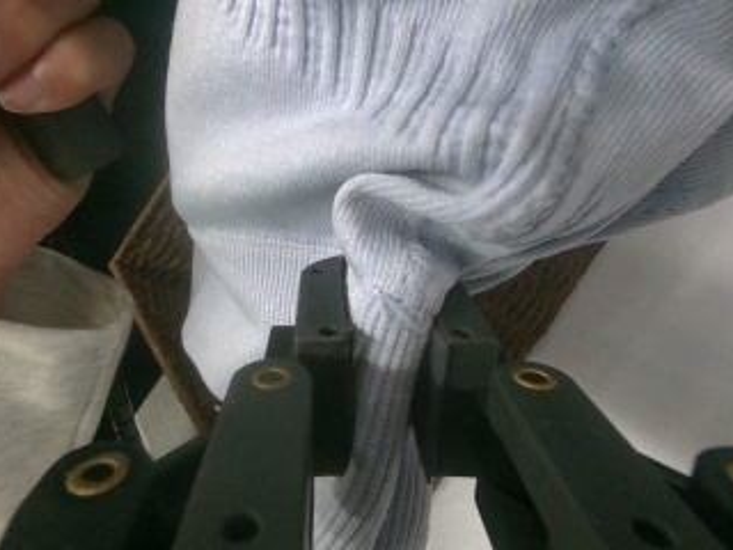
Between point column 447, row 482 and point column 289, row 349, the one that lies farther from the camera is point column 447, row 482.
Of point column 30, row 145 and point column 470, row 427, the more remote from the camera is point column 30, row 145.
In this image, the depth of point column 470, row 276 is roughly 3.9 inches.
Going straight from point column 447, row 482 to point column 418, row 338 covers 8.9 inches.
